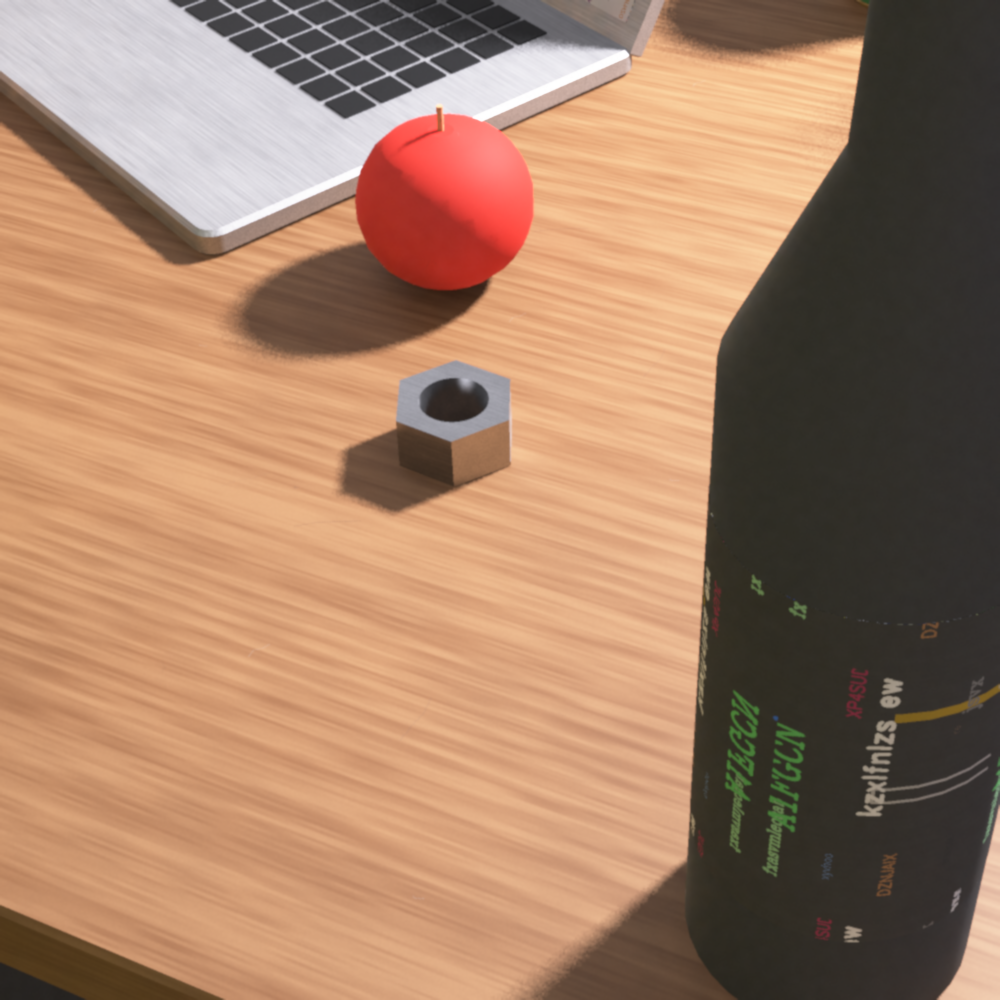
what is distance of the surface at (x=443, y=408) to the camera
67 cm

Between the surface at (x=890, y=148) and the nut near (x=454, y=422), which is at greater depth?
the nut near (x=454, y=422)

Which one is closer to the lens, the surface at (x=192, y=106) or the surface at (x=962, y=720), in this image?
the surface at (x=962, y=720)

